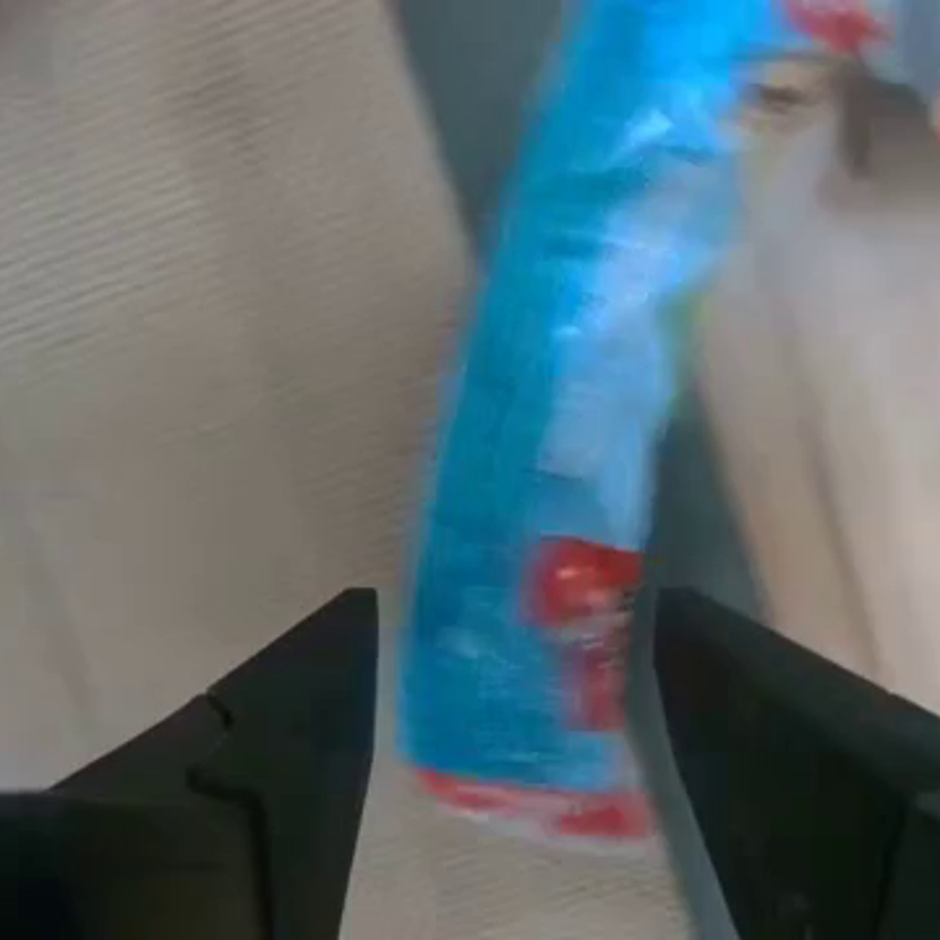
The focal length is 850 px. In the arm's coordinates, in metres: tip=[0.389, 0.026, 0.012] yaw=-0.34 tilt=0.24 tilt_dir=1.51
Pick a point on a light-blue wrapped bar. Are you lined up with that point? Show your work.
Light-blue wrapped bar: at (554, 416)
Going straight down, the gripper lands at: (521, 617)
Offset right in the picture ≈ 0.003 m
Offset up in the picture ≈ 0.027 m
Picture right, in the arm's axes = (cos(yaw), sin(yaw)) = (cos(-0.34), sin(-0.34)) = (0.943, -0.333)
Picture up, in the arm's axes = (-sin(yaw), cos(yaw)) = (0.333, 0.943)
Move = offset right * picture right + offset up * picture up = 0.003 * (0.943, -0.333) + 0.027 * (0.333, 0.943) = (0.012, 0.024) m
Target = tip + move = (0.389, 0.026) + (0.012, 0.024) = (0.401, 0.050) m
Distance to move = sqrt(0.012^2 + 0.024^2) = 0.027 m
Lined up (within 0.02 m)? 0.027 >= 0.02, so no
